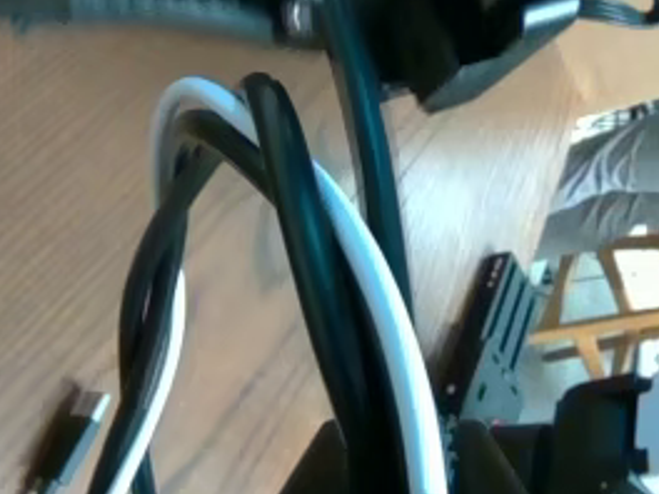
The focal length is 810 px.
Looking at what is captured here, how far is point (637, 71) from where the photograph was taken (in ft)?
2.96

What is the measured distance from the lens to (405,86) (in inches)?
7.20

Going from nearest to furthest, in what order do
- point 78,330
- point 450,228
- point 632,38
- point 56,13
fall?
point 56,13 < point 78,330 < point 450,228 < point 632,38

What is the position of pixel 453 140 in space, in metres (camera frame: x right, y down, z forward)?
(0.105, -0.090, 0.679)

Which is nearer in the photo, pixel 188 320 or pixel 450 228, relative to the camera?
pixel 188 320

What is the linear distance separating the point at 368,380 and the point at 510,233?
671mm

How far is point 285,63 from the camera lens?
1.707ft

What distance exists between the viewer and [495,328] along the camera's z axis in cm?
63.7

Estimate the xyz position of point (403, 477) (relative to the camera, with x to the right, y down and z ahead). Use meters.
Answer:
(0.008, 0.023, 0.083)

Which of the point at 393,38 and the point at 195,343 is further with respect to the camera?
the point at 195,343

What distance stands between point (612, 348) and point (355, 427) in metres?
2.32

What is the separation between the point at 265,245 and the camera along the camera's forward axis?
18.80 inches

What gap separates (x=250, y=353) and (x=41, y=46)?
19.1 centimetres

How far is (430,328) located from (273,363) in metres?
0.17

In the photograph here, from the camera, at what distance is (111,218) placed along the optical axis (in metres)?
0.40

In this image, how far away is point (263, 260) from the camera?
47.4 cm

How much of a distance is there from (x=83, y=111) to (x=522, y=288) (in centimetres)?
42.3

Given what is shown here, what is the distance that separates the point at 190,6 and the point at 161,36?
28.3cm

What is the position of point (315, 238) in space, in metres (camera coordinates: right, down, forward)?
(-0.001, -0.001, 0.087)

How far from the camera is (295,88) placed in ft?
1.72

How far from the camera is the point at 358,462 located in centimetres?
8.4

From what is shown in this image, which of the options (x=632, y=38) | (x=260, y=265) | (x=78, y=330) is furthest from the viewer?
(x=632, y=38)

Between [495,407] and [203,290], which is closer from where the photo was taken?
[203,290]
